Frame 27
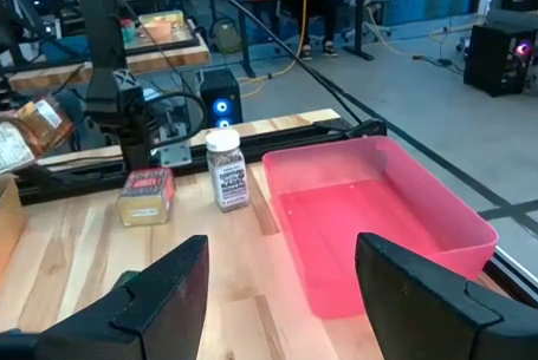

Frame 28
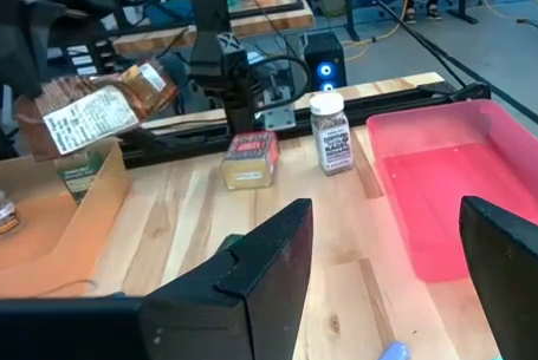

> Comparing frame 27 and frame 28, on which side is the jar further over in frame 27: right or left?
left
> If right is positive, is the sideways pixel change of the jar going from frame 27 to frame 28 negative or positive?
positive
